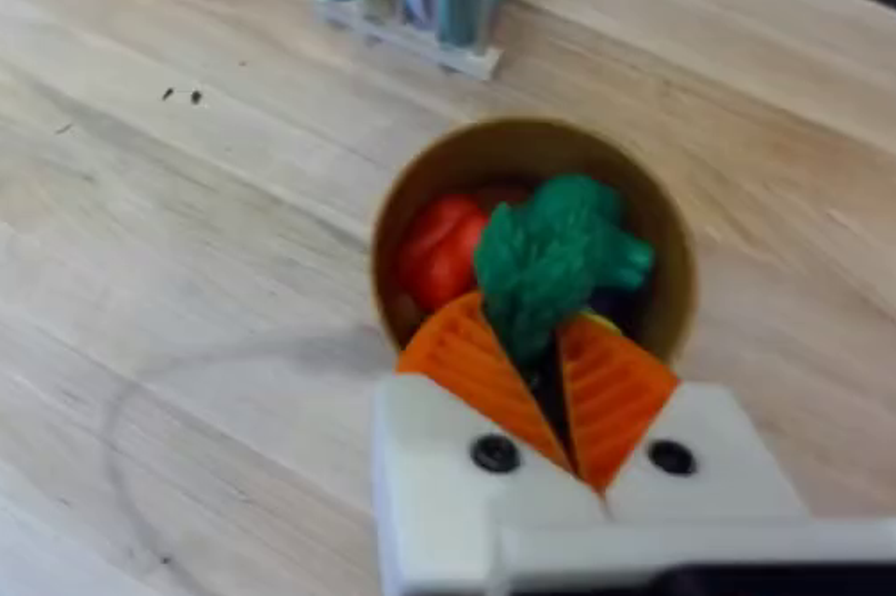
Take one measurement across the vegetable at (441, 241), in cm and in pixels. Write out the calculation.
True span ≈ 5.9 cm
Edge pixels: (427, 310), (452, 195)
Span in pixels = √((452 − 427)² + (310 − 195)²) = 118 px
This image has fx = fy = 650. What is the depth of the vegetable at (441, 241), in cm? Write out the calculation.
Depth = focal length × true span ÷ span in pixels = 650 × 5.9 ÷ 118 = 32.5 cm
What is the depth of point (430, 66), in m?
0.41
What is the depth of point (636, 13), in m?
0.40
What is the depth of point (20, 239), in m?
0.40
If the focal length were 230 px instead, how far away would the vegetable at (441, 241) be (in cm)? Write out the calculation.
Depth = focal length × true span ÷ span in pixels = 230 × 5.9 ÷ 118 = 11.5 cm
